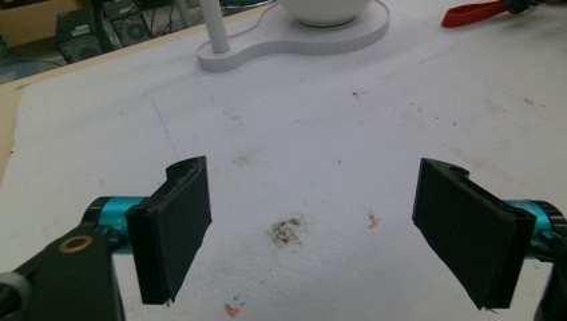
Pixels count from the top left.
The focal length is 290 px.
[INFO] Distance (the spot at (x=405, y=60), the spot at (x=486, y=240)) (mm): 287
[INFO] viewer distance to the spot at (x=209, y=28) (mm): 319
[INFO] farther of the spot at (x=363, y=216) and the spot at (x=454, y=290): spot at (x=363, y=216)
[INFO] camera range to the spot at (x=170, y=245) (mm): 72
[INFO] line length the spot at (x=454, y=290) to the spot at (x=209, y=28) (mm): 322
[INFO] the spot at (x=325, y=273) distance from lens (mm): 164
